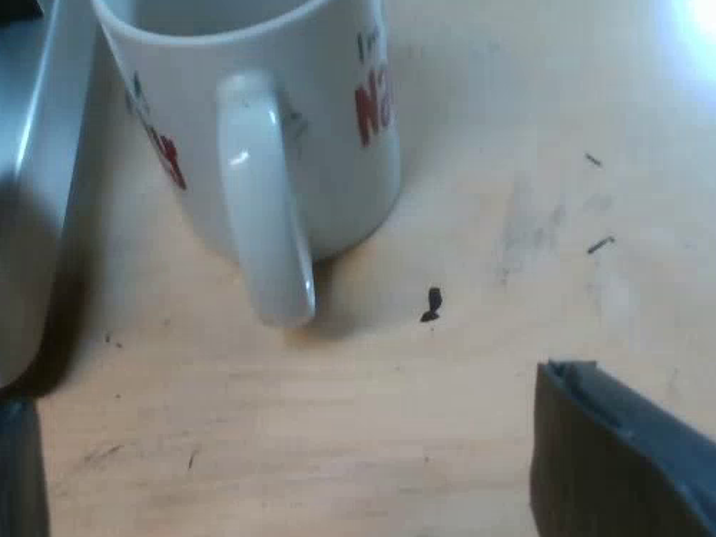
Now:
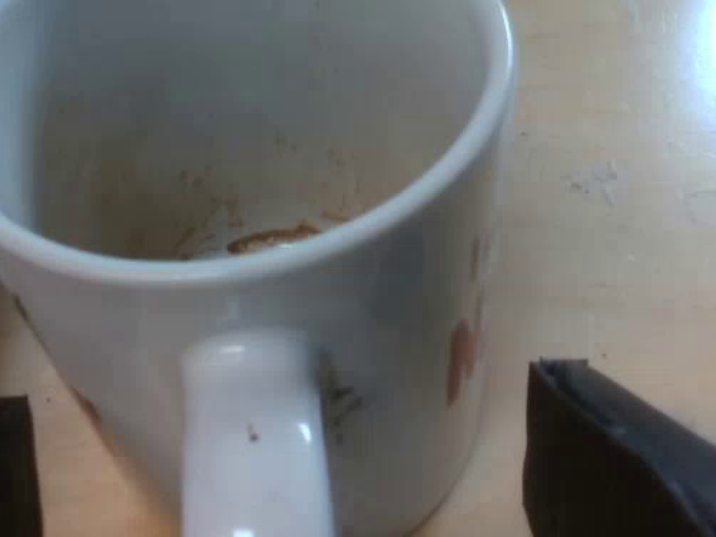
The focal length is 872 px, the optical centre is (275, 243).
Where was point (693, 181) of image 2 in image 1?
[552, 46]
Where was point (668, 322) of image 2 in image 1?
[523, 127]
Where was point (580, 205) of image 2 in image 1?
[477, 66]
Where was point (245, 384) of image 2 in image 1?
[243, 92]
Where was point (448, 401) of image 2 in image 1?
[363, 143]
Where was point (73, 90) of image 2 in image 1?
out of view
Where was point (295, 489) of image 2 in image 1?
[264, 125]
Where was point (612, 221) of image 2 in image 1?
[496, 74]
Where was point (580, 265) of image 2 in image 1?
[473, 100]
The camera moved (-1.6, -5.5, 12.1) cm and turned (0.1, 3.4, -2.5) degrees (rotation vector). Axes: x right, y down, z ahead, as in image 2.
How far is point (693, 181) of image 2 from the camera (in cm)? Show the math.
Same point in image 1: (552, 46)
Lens distortion: small
Corrected for the turn = (552, 46) rotated by (-0.1, -3.4, 2.5) degrees = (504, 62)
Parallax in x = 504 − 693 = -189 px
Pixels from centre = 504 − 275 = 229 px
Depth = (focal length × move right − pixels from centre × move ahead) ÷ parallax = (872 × (-1.6) − 229 × 12.1) ÷ (-189) = (-1395.2 − 2770.9) ÷ (-189) = -4166.1 ÷ (-189) = 22.0 cm
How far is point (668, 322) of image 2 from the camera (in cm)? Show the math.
Same point in image 1: (523, 127)
Lens distortion: small
Corrected for the turn = (523, 127) rotated by (-0.1, -3.4, 2.5) degrees = (473, 140)
Parallax in x = 473 − 668 = -195 px
Pixels from centre = 473 − 275 = 198 px
Depth = (focal length × move right − pixels from centre × move ahead) ÷ parallax = (872 × (-1.6) − 198 × 12.1) ÷ (-195) = (-1395.2 − 2395.8) ÷ (-195) = -3791 ÷ (-195) = 19.4 cm
